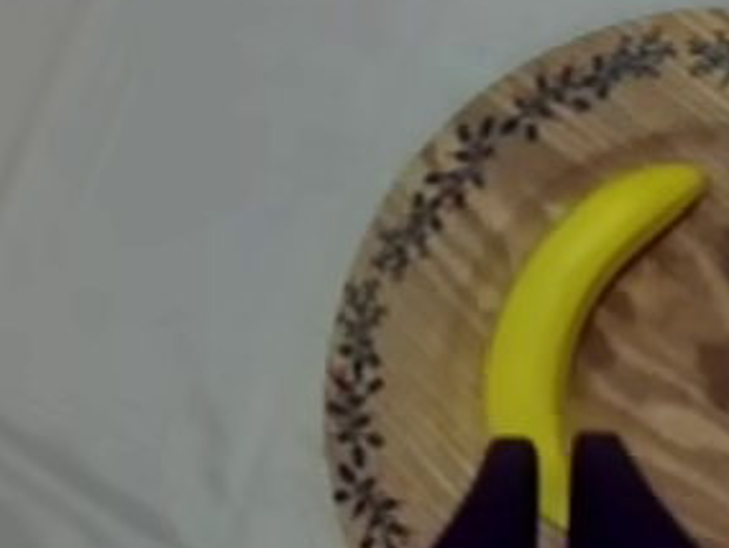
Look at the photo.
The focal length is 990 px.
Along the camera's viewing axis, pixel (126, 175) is 528 millimetres out.
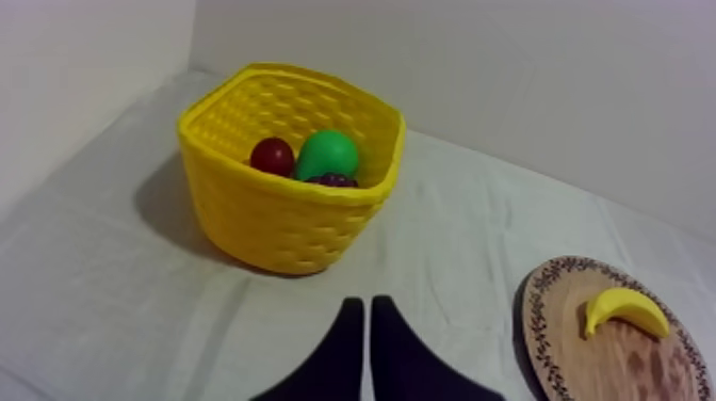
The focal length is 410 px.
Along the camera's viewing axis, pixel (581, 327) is 374 millimetres out.
